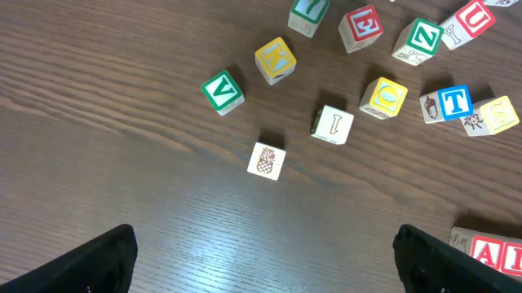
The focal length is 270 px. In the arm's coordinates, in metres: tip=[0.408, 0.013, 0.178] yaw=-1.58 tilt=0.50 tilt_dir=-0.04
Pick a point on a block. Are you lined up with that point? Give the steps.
Block: pixel (492, 251)
Spot straight below the gripper: (258, 186)
Gap right in the image ≈ 0.223 m
Gap up in the image ≈ -0.056 m
Image right, in the arm's axes = (cos(yaw), sin(yaw)) = (cos(-1.58), sin(-1.58)) = (-0.009, -1.000)
Image up, in the arm's axes = (-sin(yaw), cos(yaw)) = (1.000, -0.009)
Move = gap right × image right + gap up × image up = 0.223 × (-0.009, -1.000) + (-0.056) × (1.000, -0.009) = (-0.058, -0.222) m
Target = tip + move = (0.408, 0.013) + (-0.058, -0.222) = (0.350, -0.209) m
Length of the move = √((-0.058)² + (-0.222)²) = 0.229 m
Lined up (within 0.02 m)? 0.229 ≥ 0.02, so no
